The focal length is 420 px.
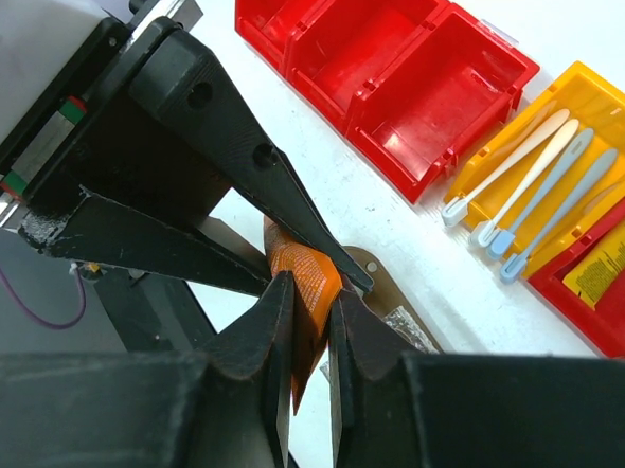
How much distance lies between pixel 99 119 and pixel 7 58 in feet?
0.071

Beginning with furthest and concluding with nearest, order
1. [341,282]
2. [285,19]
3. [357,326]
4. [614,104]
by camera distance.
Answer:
[285,19] > [614,104] > [341,282] > [357,326]

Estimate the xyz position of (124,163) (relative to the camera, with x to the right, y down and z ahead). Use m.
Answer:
(-0.056, -0.021, 0.124)

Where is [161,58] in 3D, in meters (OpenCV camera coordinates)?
(-0.038, -0.044, 0.104)

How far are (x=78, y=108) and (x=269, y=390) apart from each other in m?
0.087

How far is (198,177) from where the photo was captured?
0.160m

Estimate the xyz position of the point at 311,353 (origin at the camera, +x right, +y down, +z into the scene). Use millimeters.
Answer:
(0, 34, 121)

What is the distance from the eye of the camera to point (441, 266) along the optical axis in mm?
482

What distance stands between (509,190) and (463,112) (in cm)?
10.9

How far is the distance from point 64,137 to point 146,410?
0.325 feet

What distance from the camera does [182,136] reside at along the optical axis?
11.3 centimetres

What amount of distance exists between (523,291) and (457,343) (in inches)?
3.64

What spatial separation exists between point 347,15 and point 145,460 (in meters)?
0.576

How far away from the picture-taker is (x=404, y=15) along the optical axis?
0.532 meters

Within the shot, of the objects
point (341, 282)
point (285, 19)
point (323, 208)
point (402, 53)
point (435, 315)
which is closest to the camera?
point (341, 282)

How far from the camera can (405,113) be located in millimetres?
516

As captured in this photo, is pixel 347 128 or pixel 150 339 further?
pixel 150 339

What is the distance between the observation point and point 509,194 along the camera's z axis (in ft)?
1.495

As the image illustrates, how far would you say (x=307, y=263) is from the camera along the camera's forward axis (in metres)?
0.140

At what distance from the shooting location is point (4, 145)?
104mm

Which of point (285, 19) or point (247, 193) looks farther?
point (285, 19)

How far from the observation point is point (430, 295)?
1.582 feet

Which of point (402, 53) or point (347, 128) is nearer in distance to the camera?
point (402, 53)
